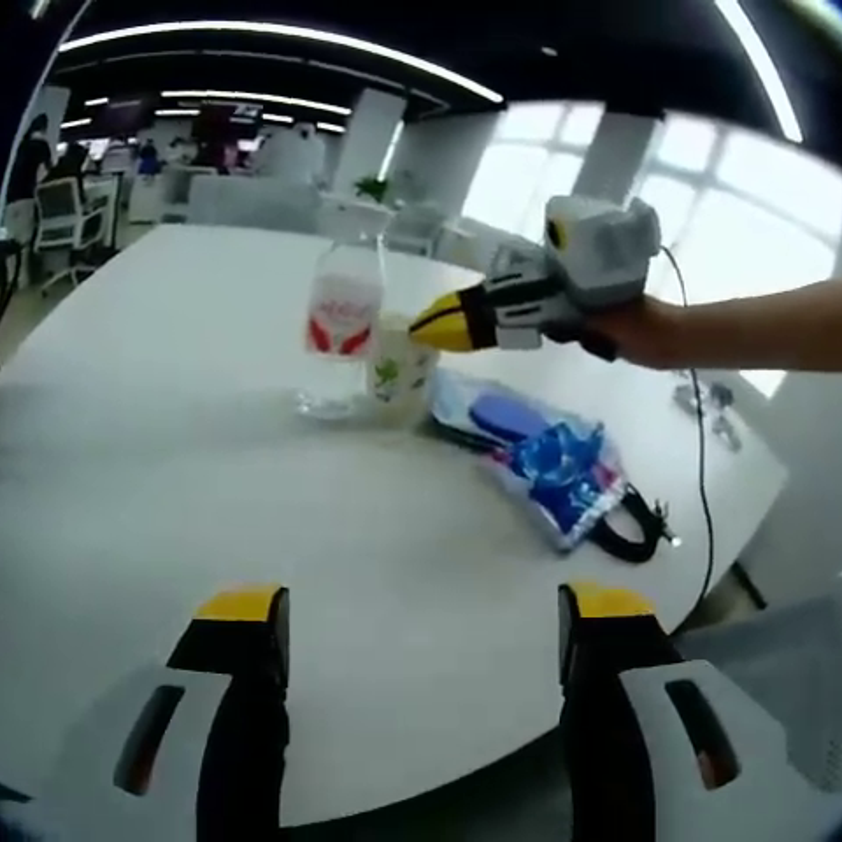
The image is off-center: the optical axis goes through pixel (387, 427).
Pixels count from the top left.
Suppose the camera sits at the origin with axes x right, y down, z forward. Where, in metres, is the bottle? Answer: (-0.045, -0.094, 0.249)
What is the 3D position of the white paper cup relative to the camera, given as x, y, z in metres with axes x right, y down, z forward? Answer: (-0.008, -0.057, 0.307)
